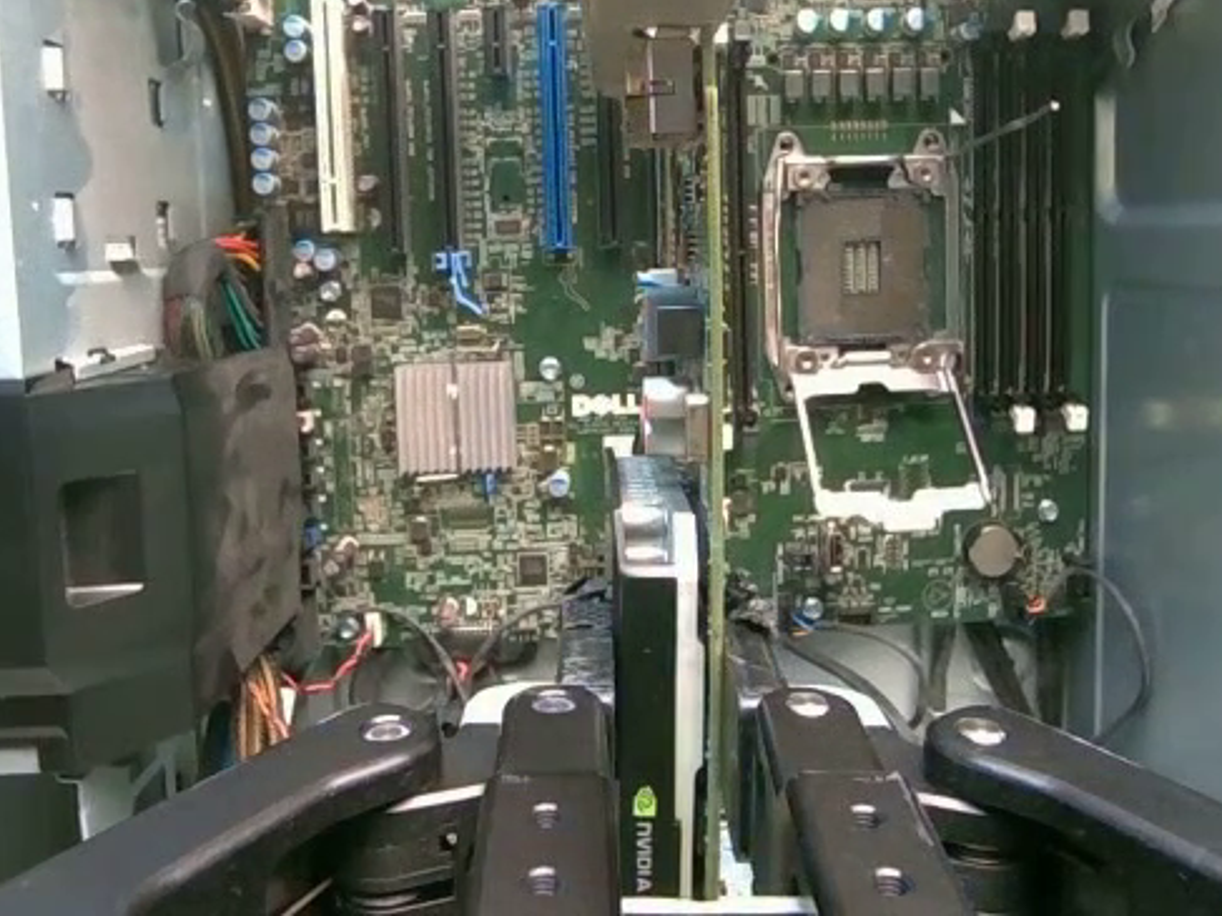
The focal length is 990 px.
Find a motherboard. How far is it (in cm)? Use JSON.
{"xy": [442, 252], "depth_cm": 36.5}
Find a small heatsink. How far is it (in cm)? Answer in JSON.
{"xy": [457, 415], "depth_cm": 37.7}
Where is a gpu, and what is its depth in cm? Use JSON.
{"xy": [663, 641], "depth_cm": 12.7}
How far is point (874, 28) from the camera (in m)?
0.368
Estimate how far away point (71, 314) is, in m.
0.255
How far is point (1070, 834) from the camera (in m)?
0.089
